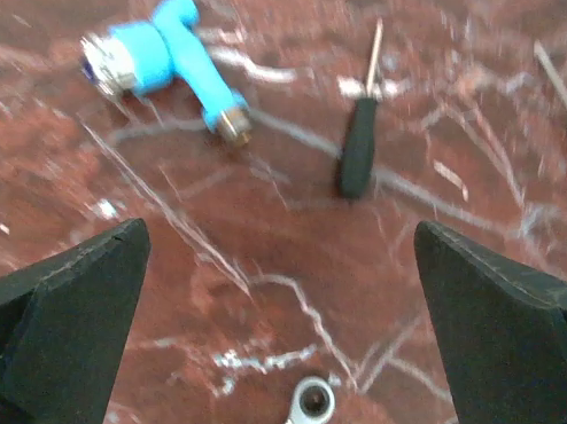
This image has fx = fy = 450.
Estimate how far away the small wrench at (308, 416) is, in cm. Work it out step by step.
Real span ≈ 1.9 cm
Opposite edges: (290, 409), (325, 423)
Apparent span = √((325 - 290)² + (423 - 409)²) = 38 px
Depth = focal length × real span / apparent span = 450 × 1.9 / 38 = 22.5 cm
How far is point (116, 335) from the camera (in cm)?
12.2
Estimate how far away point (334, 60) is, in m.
0.318
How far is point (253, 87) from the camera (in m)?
0.296
